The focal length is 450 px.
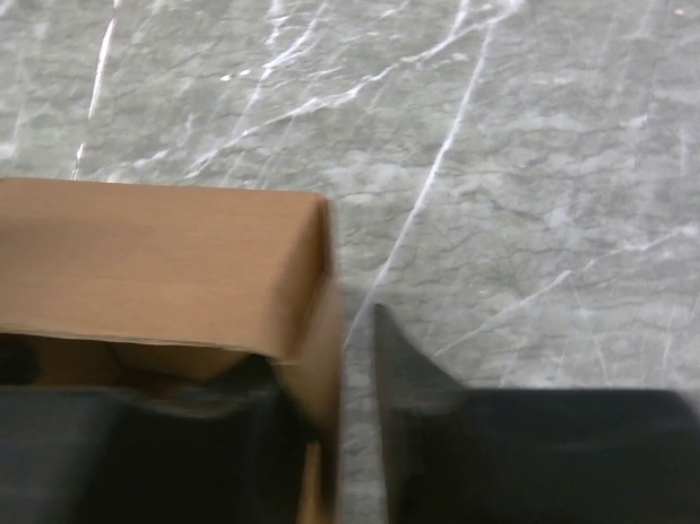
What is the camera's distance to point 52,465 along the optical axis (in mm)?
31

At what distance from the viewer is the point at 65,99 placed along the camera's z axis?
0.240 meters

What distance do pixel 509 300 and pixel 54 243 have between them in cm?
18.7

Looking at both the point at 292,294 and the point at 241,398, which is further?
the point at 292,294

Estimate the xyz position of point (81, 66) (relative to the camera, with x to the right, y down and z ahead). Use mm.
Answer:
(-147, -108, 245)

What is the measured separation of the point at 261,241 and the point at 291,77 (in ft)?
0.519

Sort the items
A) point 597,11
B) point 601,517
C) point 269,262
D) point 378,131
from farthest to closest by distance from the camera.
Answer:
point 597,11 → point 378,131 → point 269,262 → point 601,517

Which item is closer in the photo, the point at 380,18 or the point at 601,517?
the point at 601,517

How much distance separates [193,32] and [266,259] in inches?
7.83

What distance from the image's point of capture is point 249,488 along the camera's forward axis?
0.215 feet

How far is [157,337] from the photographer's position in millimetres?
92

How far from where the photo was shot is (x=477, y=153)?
23.6 centimetres

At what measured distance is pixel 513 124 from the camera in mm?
240

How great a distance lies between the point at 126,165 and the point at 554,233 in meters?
0.224

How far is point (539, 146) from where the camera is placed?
238 mm

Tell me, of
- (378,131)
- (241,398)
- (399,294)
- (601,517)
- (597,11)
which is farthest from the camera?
(597,11)

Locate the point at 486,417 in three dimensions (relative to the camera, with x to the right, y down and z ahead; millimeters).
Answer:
(10, 11, 32)

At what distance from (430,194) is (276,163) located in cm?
8.2

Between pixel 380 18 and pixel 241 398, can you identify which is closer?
pixel 241 398

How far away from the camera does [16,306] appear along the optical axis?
3.78 inches

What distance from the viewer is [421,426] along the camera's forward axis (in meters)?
0.042

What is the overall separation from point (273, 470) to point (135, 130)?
21.4 centimetres

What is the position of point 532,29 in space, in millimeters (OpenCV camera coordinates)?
(107, -136, 256)
